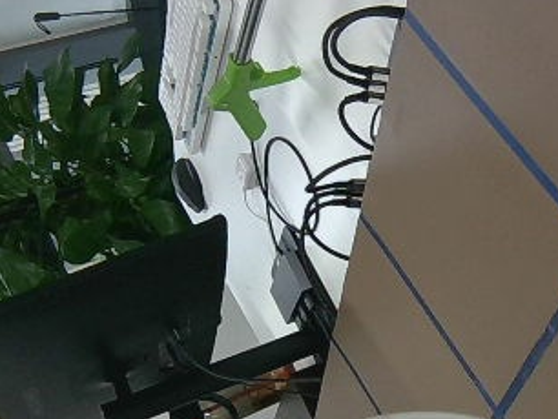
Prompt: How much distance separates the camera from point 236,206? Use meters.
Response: About 1.427 m

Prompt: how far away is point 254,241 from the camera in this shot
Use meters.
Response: About 1.392 m

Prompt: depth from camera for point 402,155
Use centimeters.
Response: About 70.4 cm

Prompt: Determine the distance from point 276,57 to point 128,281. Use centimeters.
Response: About 32.6 cm

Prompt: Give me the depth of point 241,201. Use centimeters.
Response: About 138.3 cm

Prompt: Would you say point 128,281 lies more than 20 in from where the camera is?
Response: Yes

